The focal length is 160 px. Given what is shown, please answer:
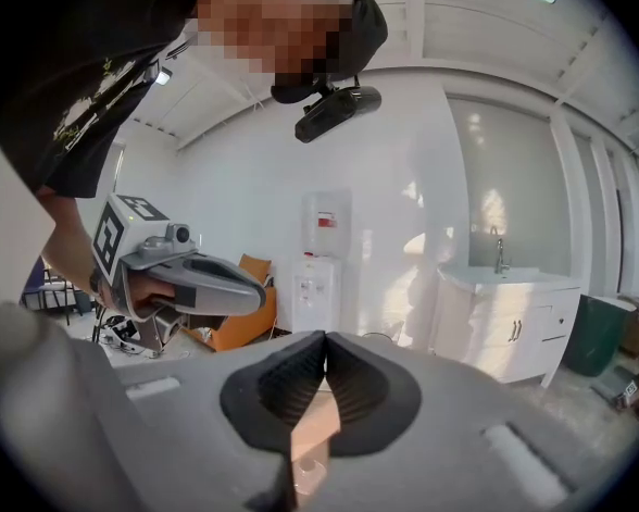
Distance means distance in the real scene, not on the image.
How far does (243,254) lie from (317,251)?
1019mm

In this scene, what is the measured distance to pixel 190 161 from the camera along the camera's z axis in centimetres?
224.2

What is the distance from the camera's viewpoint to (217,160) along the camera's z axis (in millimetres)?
1948

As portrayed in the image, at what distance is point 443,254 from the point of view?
1111 mm

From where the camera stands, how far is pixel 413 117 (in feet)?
3.550

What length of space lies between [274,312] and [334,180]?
144.1 centimetres

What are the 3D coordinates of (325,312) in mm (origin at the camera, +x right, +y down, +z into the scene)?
(44, 425, 1187)

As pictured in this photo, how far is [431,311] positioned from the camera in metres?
1.159

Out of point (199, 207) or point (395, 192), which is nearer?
point (395, 192)

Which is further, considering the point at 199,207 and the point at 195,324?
the point at 199,207

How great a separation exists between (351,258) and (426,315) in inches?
32.10

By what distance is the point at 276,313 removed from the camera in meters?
1.679

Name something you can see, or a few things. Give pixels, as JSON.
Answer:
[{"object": "white sink cabinet", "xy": [503, 304]}, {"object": "water dispenser", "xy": [316, 263]}, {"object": "tap", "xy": [500, 250]}]

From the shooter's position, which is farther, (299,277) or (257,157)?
(257,157)

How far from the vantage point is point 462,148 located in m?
0.990

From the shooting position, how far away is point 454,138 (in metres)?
0.974

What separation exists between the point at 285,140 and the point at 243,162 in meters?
0.617

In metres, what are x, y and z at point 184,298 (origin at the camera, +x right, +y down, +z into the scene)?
(-0.115, 0.037, 0.114)
